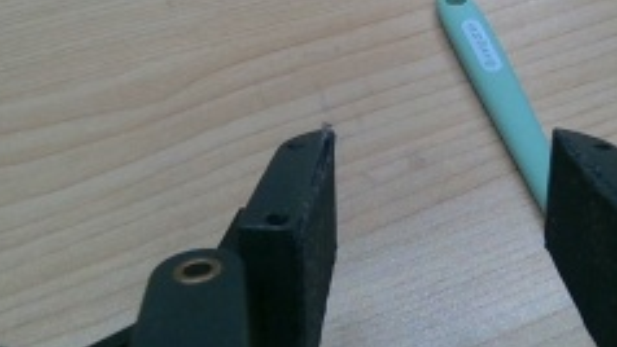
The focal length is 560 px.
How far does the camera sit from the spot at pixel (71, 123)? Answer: Approximately 0.195m.
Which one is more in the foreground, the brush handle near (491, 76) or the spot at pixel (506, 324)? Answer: Pretty sure it's the spot at pixel (506, 324).
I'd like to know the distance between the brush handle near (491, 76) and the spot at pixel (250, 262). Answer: I'd say 0.128m.
